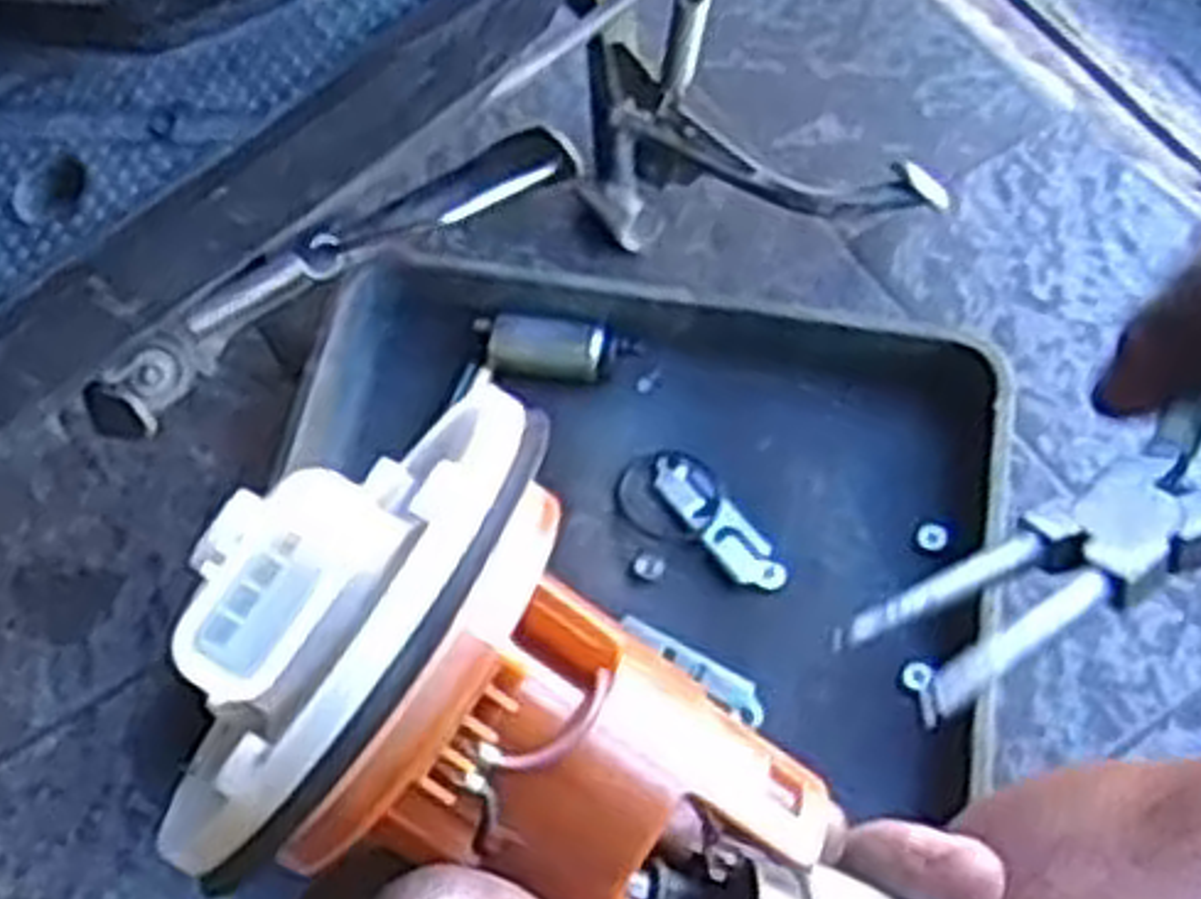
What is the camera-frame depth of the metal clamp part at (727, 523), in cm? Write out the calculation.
Edges: (656, 458), (776, 593)
Real span across the view: about 9.3 cm
Span in pixels = sqrt((776 - 656)^2 + (593 - 458)^2) = 181 px
Focal length: about 1570 px
Distance = focal length * real span / span in pixels = 1570 * 9.3 / 181 = 80.7 cm
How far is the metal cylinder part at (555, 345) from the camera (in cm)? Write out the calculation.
Edges: (484, 344), (613, 355)
Real span across the view: about 7.0 cm
Span in pixels = sqrt((613 - 484)^2 + (355 - 344)^2) = 129 px
Distance = focal length * real span / span in pixels = 1570 * 7.0 / 129 = 85.2 cm
